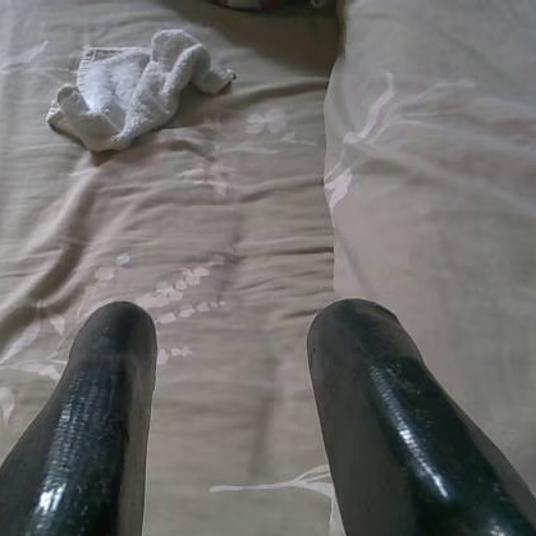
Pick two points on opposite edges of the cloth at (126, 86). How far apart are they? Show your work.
Actual span ≈ 18.0 cm
Opposite edges: (55, 130), (199, 42)
Apparent span = √((199 − 55)² + (130 − 42)²) = 169 px
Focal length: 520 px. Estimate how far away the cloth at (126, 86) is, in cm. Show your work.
Distance from the camera = focal length × actual span / apparent span = 520 × 18.0 / 169 = 55.4 cm
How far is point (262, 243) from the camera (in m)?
0.455
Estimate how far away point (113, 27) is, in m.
0.637
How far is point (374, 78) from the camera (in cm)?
42.5
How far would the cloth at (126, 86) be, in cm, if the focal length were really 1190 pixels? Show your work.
Distance from the camera = focal length × actual span / apparent span = 1190 × 18.0 / 169 = 126.7 cm
